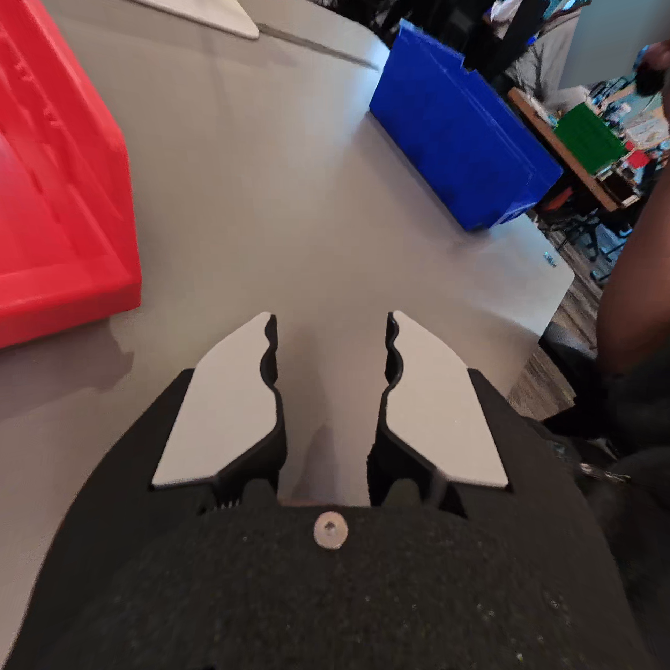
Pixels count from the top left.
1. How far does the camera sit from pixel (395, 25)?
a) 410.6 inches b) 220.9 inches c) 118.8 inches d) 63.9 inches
c)
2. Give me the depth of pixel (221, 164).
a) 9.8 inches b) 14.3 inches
a)
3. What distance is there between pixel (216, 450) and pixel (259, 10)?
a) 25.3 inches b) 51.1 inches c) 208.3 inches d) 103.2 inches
a)
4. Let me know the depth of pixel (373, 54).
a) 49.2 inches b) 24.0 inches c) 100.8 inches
b)
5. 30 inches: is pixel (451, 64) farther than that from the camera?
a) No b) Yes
a)
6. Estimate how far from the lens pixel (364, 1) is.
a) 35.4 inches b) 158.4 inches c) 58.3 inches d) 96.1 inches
d)
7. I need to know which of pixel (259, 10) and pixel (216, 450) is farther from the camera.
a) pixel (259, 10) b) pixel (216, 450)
a)
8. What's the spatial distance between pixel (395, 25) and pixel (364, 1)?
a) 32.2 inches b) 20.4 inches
a)
